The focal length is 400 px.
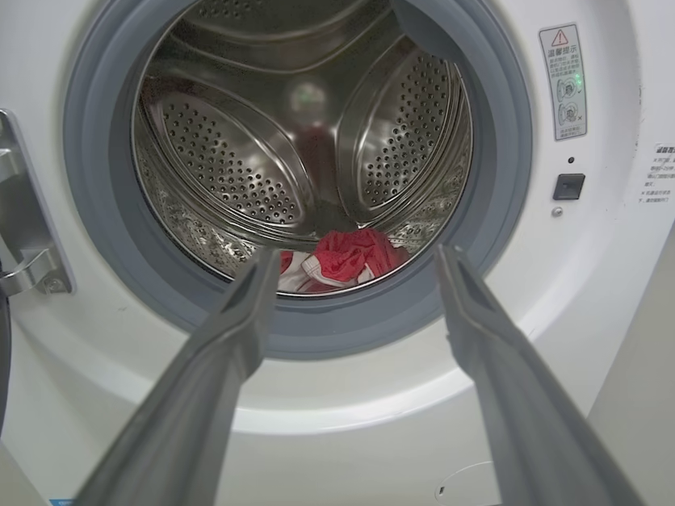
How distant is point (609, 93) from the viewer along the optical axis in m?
0.266

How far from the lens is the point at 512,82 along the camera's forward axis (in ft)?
0.861

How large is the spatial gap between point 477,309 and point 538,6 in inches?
10.10

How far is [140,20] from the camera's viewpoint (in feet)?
0.776

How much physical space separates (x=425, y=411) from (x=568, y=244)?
21.4 cm

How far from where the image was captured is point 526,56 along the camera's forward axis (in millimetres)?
256

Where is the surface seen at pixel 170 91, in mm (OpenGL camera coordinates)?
(-259, 251, -624)

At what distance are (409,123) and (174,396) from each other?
2.143 feet

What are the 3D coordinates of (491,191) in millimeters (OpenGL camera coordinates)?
(124, 49, -312)

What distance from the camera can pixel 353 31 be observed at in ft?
1.870

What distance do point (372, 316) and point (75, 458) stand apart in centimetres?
32.6

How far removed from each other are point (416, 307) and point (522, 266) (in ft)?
0.334

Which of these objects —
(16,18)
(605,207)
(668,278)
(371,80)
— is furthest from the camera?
(668,278)

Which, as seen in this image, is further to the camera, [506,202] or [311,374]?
[311,374]

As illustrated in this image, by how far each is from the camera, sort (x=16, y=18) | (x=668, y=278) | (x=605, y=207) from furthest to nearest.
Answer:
1. (x=668, y=278)
2. (x=605, y=207)
3. (x=16, y=18)

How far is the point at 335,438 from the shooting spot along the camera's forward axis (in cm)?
41.8

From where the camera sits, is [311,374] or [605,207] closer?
[605,207]

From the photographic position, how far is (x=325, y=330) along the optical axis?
383mm

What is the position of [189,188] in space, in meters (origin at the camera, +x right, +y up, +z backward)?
(-0.255, 0.111, -0.701)

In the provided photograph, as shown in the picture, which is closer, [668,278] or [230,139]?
[230,139]

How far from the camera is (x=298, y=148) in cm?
65.6

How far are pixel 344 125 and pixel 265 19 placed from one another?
0.189m

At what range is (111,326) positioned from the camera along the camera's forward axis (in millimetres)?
354
